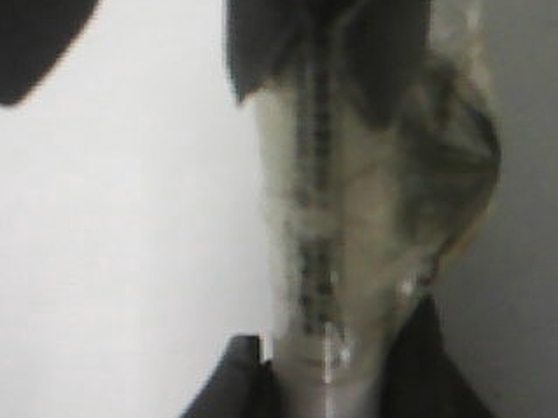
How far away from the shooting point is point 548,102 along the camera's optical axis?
1.089 meters

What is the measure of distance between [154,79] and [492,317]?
2.607 ft

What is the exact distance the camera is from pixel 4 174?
32.2 centimetres

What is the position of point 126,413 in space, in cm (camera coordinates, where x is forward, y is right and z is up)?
(33.6, -5.8, -7.9)

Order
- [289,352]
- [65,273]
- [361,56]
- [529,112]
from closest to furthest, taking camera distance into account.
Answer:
[361,56] < [289,352] < [65,273] < [529,112]

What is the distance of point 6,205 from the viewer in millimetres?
321

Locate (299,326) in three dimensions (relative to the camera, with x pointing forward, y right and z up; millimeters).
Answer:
(100, 2, -14)

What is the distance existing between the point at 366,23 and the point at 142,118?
278 mm

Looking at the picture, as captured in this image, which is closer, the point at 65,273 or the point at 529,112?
the point at 65,273

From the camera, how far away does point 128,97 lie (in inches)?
13.75

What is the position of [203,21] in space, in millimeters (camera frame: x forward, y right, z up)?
(370, -32, 80)

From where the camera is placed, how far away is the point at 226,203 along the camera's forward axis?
14.48 inches

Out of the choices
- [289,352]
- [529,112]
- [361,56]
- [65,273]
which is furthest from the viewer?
[529,112]

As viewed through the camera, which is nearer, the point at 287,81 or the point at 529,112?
the point at 287,81

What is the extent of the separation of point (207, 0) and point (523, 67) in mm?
825

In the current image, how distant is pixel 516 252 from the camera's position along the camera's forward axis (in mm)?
1063

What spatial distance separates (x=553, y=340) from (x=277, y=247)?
99.3 centimetres

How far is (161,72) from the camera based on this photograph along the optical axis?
1.174ft

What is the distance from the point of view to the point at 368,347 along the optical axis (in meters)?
0.101

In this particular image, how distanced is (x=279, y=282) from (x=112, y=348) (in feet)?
0.815

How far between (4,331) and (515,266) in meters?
0.842

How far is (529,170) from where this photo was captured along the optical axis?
1081 millimetres
